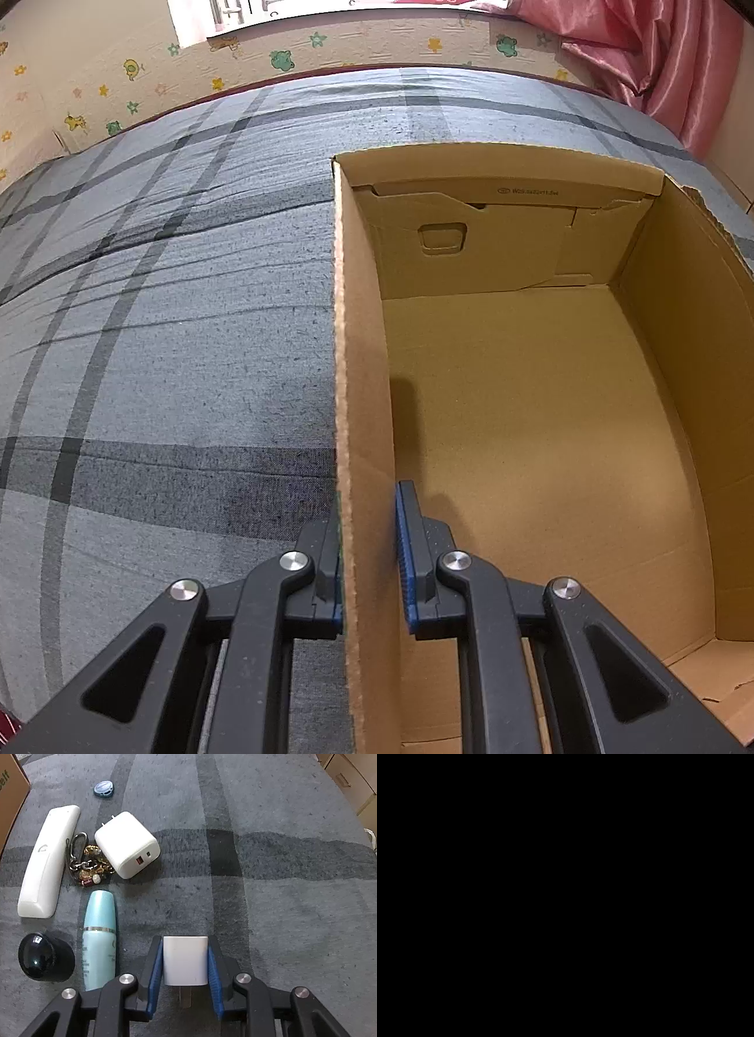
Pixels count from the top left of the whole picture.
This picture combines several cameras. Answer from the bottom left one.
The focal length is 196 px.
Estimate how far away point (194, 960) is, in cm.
10.6
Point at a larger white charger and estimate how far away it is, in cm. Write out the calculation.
Location: (128, 846)
Edge pixels: (107, 859), (146, 828)
Apparent size = sqrt((146 - 107)^2 + (859 - 828)^2) = 50 px
Actual size ≈ 4.1 cm
Distance = focal length * actual size / apparent size = 196 * 4.1 / 50 = 16.1 cm
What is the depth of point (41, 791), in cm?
20.9
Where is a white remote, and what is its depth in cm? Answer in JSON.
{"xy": [47, 861], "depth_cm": 15.2}
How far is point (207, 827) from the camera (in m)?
0.18
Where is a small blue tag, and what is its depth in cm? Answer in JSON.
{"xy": [104, 788], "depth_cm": 20.1}
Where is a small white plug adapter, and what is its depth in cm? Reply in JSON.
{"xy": [184, 960], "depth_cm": 10.6}
